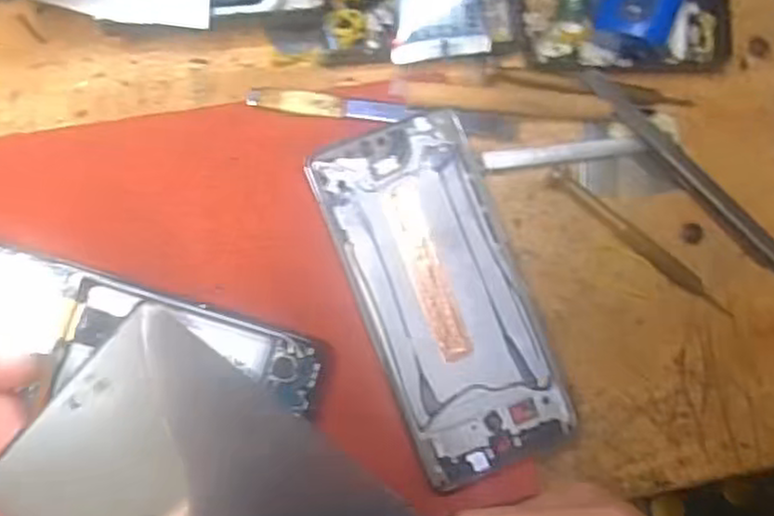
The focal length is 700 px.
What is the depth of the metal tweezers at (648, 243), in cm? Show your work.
Opposite edges: (552, 171), (729, 314)
Real size across the line of sight ≈ 10.9 cm
Size in pixels = sqrt((729 - 552)^2 + (314 - 171)^2) = 228 px
Depth = focal length * real size / size in pixels = 700 * 10.9 / 228 = 33.5 cm
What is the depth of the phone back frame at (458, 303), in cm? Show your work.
Opposite edges: (376, 129), (511, 465)
Real size across the line of sight ≈ 16.4 cm
Size in pixels = sqrt((511 - 376)^2 + (465 - 129)^2) = 362 px
Depth = focal length * real size / size in pixels = 700 * 16.4 / 362 = 31.7 cm
